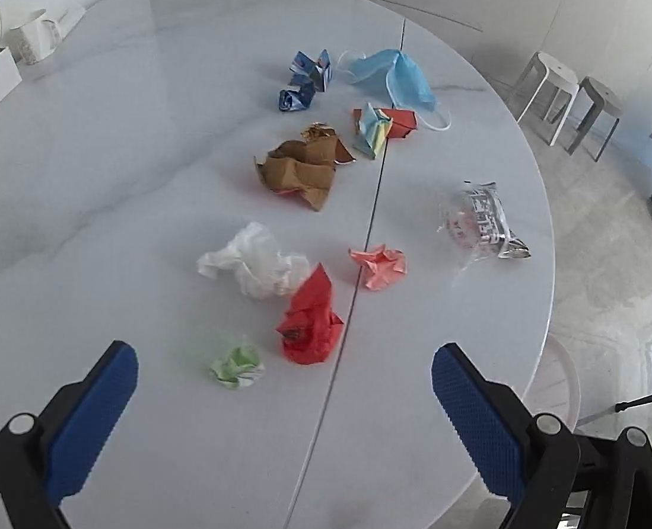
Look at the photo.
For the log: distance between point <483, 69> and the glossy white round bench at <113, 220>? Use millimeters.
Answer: 2388 millimetres.
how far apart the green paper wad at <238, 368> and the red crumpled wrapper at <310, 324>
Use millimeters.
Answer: 66 millimetres.
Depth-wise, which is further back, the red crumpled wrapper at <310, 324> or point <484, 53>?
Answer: Point <484, 53>.
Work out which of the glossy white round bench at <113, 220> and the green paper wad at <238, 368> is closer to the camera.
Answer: The green paper wad.
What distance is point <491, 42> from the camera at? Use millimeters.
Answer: 1786 millimetres.
